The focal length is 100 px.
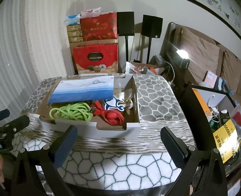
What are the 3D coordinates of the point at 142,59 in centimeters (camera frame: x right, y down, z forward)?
(27.1, -46.0, 113.8)

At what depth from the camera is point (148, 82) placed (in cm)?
38.5

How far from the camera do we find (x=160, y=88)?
35.9cm

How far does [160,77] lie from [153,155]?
0.338 meters

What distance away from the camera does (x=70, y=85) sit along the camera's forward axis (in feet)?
0.861

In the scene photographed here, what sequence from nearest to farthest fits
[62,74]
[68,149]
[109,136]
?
1. [68,149]
2. [109,136]
3. [62,74]

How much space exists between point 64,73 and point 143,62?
0.908 meters

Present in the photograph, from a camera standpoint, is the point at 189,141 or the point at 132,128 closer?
the point at 132,128

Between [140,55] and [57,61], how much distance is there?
3.002 ft

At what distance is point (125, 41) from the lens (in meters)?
0.820

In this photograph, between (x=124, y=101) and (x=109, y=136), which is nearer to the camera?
(x=109, y=136)

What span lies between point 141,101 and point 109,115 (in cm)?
12.7

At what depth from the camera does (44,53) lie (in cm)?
41.4

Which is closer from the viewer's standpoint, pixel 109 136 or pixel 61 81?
pixel 109 136

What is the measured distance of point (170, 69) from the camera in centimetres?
74.9

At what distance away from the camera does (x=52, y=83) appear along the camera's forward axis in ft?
1.254

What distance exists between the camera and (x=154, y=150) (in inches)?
7.56

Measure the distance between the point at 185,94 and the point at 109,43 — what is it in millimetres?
617

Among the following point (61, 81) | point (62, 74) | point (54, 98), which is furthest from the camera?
point (62, 74)

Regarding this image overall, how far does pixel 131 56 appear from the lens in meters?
1.103

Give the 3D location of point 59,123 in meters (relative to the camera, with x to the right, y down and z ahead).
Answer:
(-0.125, 0.052, 0.174)

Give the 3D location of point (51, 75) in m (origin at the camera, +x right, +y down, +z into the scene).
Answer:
(-0.443, -0.146, 0.517)

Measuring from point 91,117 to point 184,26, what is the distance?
1.117 m
